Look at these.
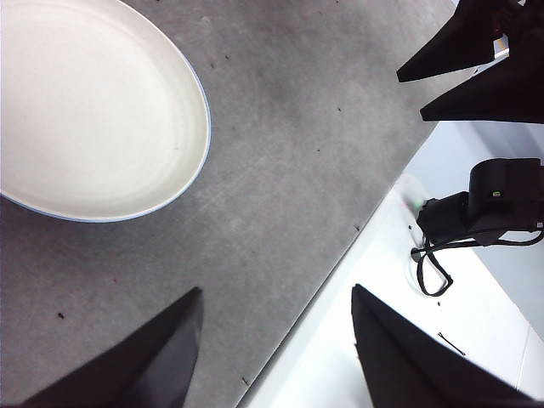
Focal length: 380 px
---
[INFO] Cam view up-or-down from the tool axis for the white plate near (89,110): up
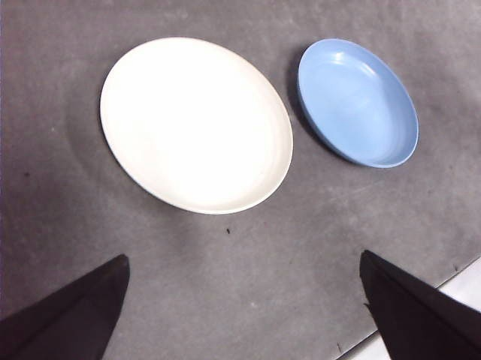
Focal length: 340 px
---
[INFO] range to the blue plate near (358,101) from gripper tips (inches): 17
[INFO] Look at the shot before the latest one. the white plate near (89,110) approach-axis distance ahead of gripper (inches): 8
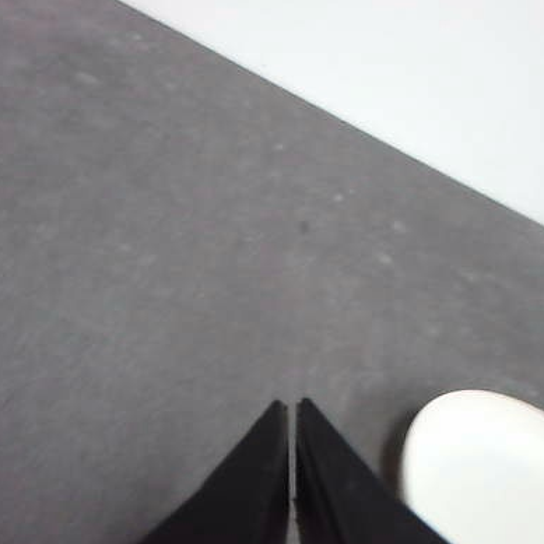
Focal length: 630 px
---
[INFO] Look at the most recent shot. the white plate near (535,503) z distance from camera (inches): 15
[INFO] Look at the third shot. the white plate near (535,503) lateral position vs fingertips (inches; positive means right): 6
